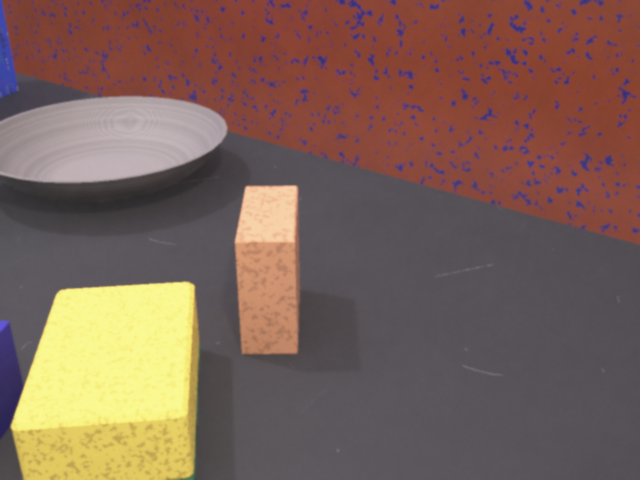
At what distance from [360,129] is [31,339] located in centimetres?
44.3

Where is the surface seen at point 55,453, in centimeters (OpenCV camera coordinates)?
(-10.3, 8.3, 31.3)

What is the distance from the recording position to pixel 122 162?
64.0cm

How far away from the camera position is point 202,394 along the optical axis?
15.18 inches

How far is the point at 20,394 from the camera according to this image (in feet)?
1.227

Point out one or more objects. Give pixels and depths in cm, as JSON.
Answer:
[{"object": "bowl", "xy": [106, 147], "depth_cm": 66.4}]

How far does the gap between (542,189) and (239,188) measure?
269mm

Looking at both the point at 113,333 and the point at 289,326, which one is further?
the point at 289,326

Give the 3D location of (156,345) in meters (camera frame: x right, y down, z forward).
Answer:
(-0.071, 0.046, 0.351)

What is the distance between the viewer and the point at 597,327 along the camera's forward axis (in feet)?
1.426

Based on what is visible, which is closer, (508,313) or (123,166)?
(508,313)

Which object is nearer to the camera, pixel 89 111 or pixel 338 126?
pixel 89 111

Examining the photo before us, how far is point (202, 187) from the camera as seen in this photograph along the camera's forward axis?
0.605m

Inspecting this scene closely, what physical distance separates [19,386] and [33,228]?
0.644 feet

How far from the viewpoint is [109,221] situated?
21.82 inches

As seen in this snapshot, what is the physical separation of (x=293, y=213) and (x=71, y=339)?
0.125 metres

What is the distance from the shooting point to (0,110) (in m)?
0.771

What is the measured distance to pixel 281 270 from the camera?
1.282ft
